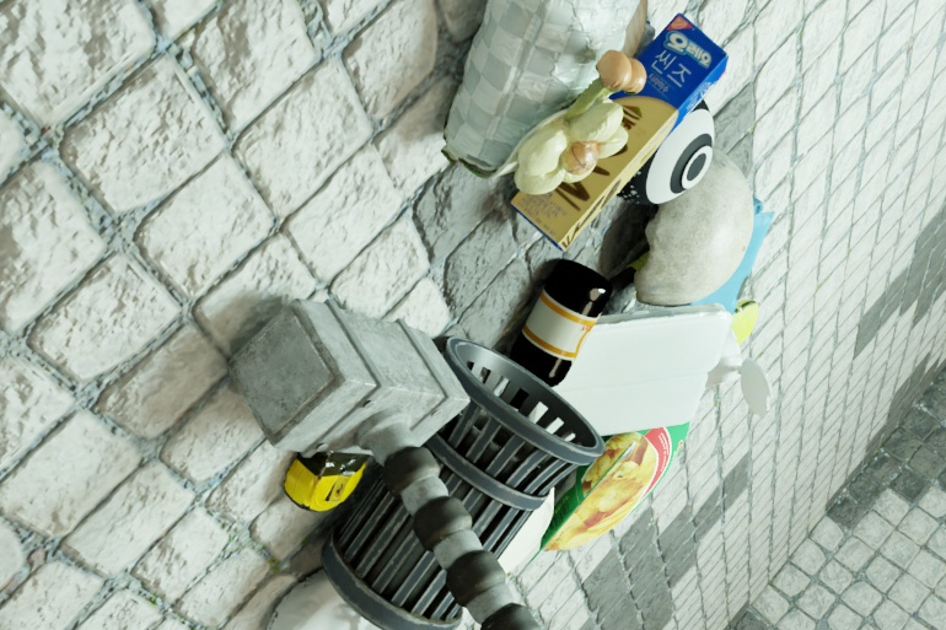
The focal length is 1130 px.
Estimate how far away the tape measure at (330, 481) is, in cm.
92.3
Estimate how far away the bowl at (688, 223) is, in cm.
115.3
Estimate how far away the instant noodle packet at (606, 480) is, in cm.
137.2
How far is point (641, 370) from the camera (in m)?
1.179
